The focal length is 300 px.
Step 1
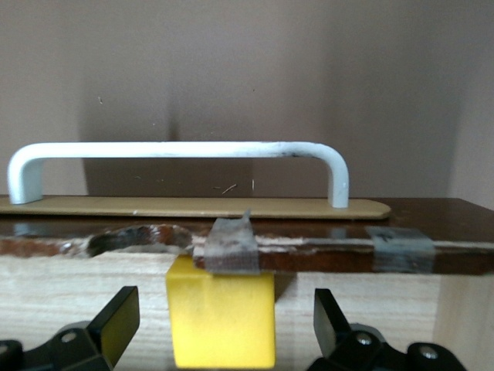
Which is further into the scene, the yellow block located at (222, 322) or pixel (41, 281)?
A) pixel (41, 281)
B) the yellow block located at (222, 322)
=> A
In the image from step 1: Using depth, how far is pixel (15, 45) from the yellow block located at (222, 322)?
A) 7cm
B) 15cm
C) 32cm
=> C
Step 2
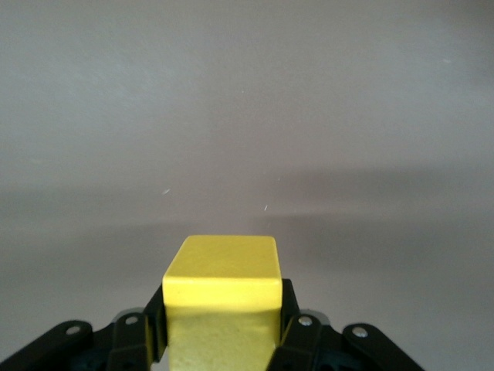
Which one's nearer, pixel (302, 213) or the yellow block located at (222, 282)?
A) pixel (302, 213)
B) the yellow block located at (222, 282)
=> B
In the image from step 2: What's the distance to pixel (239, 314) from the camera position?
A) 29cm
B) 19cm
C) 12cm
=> C
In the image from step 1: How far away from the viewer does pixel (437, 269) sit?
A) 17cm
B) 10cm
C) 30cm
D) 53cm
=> B
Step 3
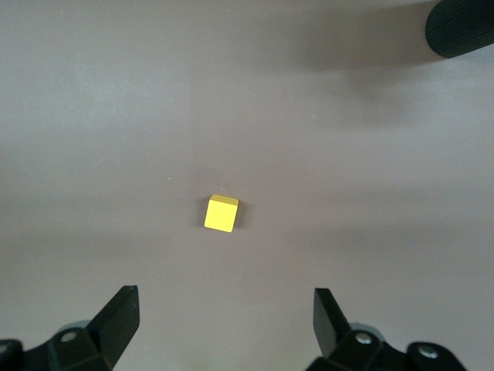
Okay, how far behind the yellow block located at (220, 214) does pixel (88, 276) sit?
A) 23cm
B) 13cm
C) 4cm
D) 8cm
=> D
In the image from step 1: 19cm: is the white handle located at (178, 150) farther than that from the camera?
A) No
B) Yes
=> A
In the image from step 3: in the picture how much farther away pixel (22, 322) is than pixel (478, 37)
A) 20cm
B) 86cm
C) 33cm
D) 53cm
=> A
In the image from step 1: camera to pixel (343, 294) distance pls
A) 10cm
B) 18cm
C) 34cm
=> B
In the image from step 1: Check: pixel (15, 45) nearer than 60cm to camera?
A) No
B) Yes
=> B
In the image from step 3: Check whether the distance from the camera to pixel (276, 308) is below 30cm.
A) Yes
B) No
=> B
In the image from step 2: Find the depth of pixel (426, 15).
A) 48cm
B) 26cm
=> B
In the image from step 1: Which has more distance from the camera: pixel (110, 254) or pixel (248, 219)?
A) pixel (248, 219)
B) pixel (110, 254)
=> B
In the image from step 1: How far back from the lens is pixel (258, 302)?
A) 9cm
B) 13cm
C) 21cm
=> B
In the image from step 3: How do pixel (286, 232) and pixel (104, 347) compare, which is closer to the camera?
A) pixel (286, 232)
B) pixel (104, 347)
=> B
